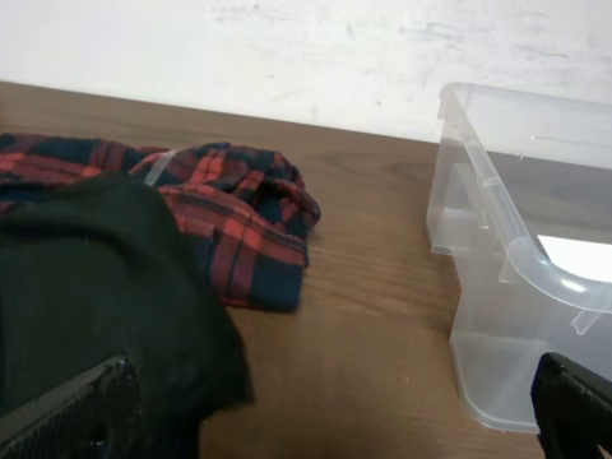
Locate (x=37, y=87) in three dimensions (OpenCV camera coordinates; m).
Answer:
(-0.399, -0.212, 0.634)

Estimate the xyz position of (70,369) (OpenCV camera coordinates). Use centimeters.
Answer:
(-12.0, 7.1, 21.6)

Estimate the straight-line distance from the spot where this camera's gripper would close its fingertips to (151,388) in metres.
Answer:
0.153

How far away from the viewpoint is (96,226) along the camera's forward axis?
264mm

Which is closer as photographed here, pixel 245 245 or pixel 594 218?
pixel 245 245

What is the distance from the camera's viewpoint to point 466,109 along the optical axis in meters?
0.395

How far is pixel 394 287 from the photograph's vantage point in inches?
13.70

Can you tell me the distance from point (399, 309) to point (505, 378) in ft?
0.355

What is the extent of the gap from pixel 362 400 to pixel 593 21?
0.531 m

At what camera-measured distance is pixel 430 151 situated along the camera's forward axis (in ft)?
1.888

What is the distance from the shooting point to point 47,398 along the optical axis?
0.076 meters

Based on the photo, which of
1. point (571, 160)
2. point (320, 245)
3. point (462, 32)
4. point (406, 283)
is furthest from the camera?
point (462, 32)

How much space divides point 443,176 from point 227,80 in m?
0.368

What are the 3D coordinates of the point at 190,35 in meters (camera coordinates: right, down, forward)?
(-0.156, -0.264, 0.568)

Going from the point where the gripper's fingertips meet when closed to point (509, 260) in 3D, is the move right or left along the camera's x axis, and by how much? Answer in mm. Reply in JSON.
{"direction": "right", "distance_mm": 98}

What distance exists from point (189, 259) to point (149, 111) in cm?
40.2

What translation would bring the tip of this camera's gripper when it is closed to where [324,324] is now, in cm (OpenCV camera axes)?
(1.0, 3.7, 21.5)

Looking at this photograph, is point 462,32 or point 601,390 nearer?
point 601,390

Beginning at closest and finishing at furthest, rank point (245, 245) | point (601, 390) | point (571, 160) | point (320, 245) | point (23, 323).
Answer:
1. point (601, 390)
2. point (23, 323)
3. point (245, 245)
4. point (320, 245)
5. point (571, 160)

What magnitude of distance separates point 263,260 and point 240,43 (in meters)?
0.381

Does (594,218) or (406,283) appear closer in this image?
(406,283)

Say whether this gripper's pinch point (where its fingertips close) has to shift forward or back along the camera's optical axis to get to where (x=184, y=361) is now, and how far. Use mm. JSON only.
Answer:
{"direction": "forward", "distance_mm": 131}

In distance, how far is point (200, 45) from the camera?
0.574m

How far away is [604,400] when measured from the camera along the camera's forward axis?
68 mm

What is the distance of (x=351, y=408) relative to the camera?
0.256m

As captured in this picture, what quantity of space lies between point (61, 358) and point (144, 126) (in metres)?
0.407

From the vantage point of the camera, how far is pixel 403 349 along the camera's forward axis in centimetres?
29.6
